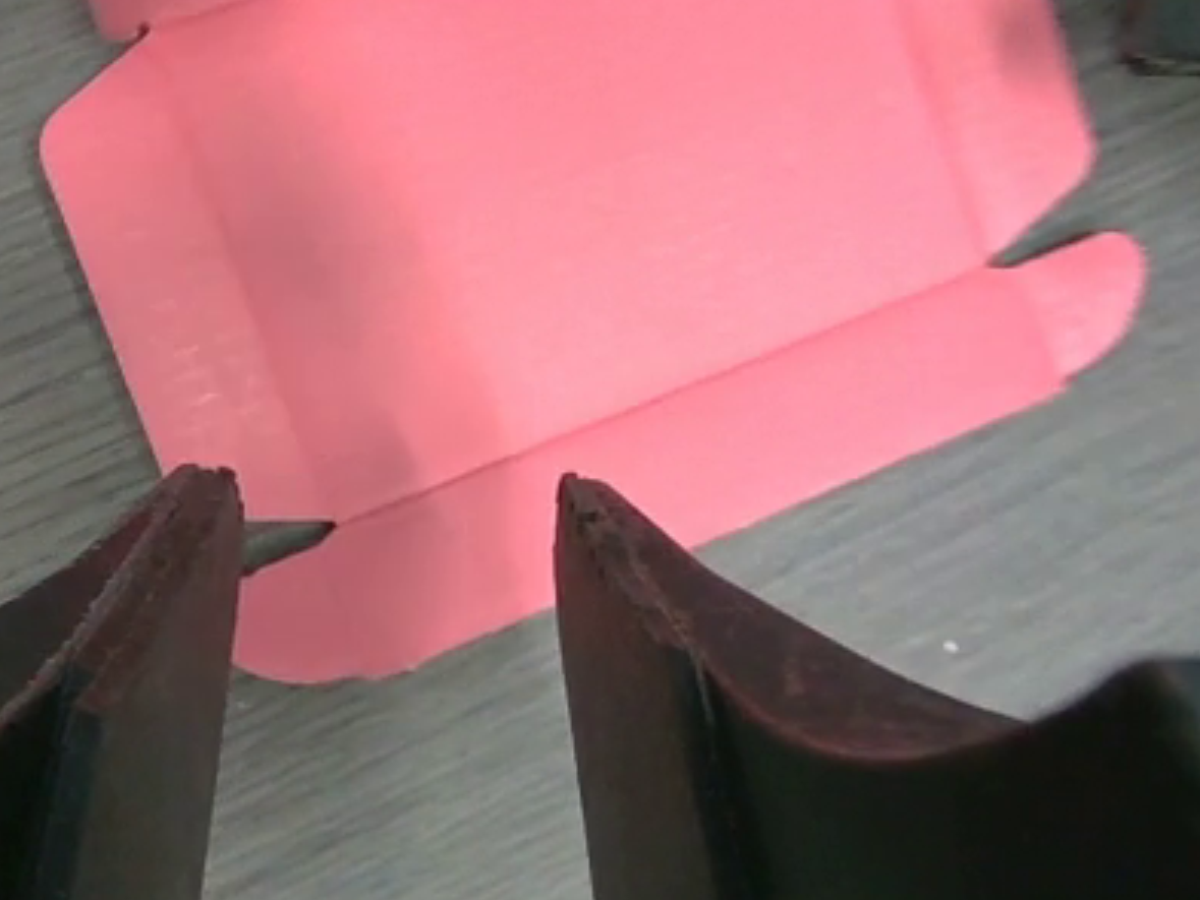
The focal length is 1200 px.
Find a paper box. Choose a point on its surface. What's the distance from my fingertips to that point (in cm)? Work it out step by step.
Where the fingertips would meet: pixel (394, 510), depth ≈ 14.9 cm
Paper box: pixel (590, 105), depth ≈ 18.9 cm
Ahead = object depth - fingertip depth = 18.9 - 14.9 = 4.0 cm
Right of the fingertips ≈ 3.0 cm
Down from the fingertips ≈ -5.9 cm
Straight-line distance = sqrt(ahead^2 + right^2 + down^2) = sqrt(4.0^2 + 3.0^2 + (-5.9)^2) = 7.7 cm
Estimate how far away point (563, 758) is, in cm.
19.2
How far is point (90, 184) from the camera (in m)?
0.18
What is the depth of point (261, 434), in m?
0.18
